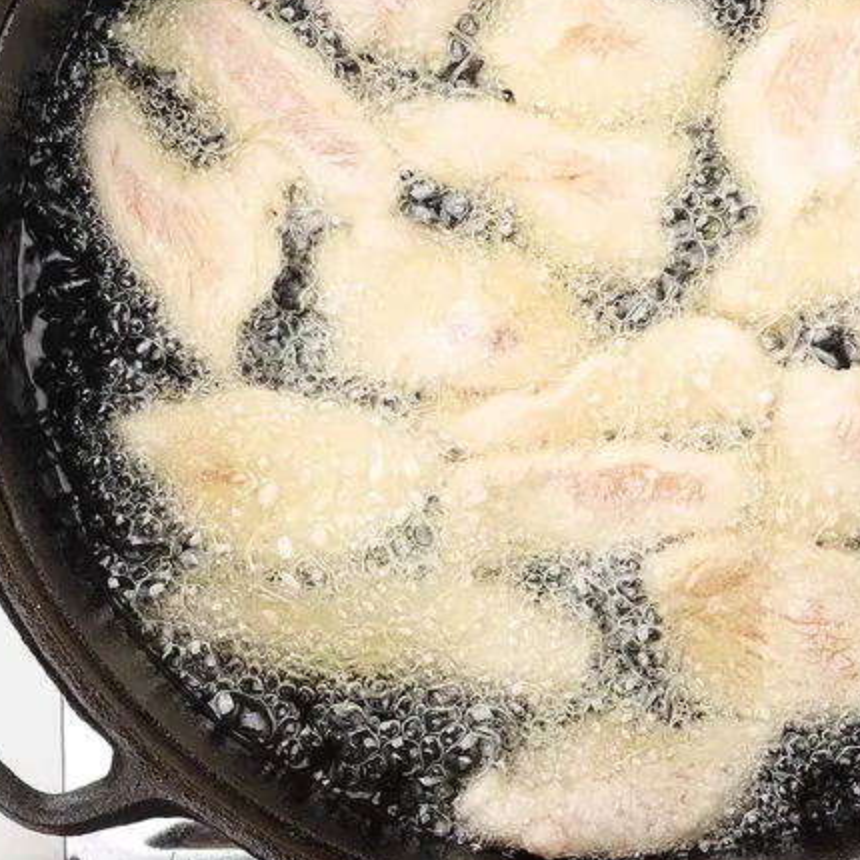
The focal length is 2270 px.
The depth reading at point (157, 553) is 54.5 centimetres.
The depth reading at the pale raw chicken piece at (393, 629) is 53.9 centimetres.
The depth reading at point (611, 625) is 54.5 centimetres.
